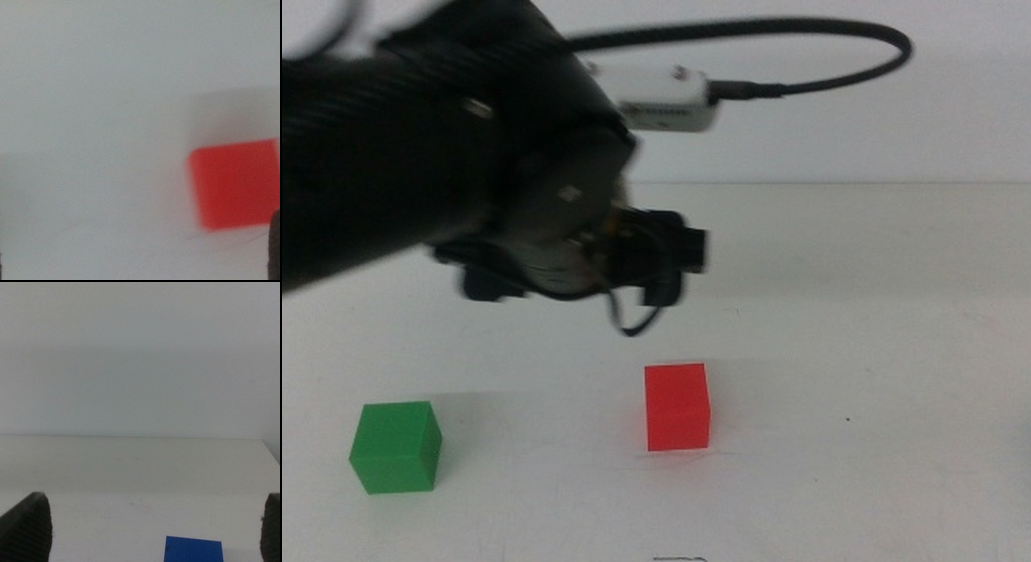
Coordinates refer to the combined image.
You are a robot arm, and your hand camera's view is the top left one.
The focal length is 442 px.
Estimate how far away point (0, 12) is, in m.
0.332
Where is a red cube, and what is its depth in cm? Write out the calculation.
Location: (239, 183)
Edge pixels: (233, 143), (244, 226)
Apparent size = sqrt((244 - 233)^2 + (226 - 143)^2) = 84 px
Physical size: about 4.6 cm
Distance from the camera = focal length * physical size / apparent size = 442 * 4.6 / 84 = 24.2 cm
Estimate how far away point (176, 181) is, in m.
0.302
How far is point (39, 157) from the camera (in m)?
0.309
